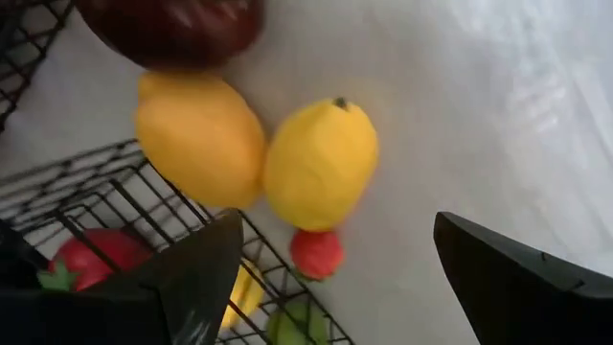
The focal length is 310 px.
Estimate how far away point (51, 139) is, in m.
0.231
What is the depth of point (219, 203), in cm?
16.1
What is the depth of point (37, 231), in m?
0.294
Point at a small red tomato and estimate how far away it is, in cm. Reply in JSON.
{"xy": [316, 249], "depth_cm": 18.0}
